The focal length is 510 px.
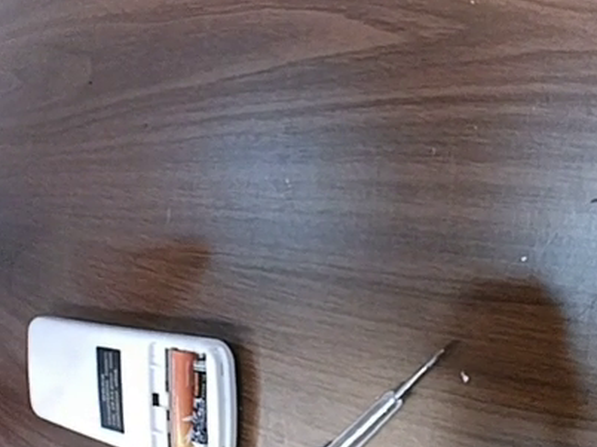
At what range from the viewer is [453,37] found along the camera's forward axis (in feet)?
0.542

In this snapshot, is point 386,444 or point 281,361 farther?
point 281,361

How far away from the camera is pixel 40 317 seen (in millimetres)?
237

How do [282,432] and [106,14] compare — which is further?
[106,14]

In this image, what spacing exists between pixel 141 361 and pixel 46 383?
7.6 cm

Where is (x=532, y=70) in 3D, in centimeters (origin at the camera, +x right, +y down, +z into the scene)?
(7.6, -5.2, 15.0)

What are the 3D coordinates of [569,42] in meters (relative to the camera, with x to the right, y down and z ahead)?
(0.089, -0.063, 0.145)

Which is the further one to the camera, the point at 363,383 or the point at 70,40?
the point at 70,40

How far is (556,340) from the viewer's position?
137 mm

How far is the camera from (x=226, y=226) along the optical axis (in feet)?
0.660

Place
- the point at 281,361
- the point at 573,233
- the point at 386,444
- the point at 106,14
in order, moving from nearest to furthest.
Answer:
the point at 573,233, the point at 386,444, the point at 281,361, the point at 106,14

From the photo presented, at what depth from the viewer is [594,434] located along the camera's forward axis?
0.126 m

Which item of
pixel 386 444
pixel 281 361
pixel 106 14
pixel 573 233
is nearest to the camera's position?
pixel 573 233

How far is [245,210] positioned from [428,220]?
73mm

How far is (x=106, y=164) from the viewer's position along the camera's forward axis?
245 mm

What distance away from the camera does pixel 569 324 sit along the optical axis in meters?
0.136

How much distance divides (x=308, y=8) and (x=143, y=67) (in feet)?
0.308

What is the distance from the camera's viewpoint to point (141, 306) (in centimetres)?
22.0

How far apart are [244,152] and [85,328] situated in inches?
4.25

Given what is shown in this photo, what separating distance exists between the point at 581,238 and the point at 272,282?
11.0 cm

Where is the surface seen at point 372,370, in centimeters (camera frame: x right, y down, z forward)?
(2.5, 5.0, 16.5)

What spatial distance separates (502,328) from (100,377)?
167mm

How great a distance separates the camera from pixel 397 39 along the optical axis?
0.576ft
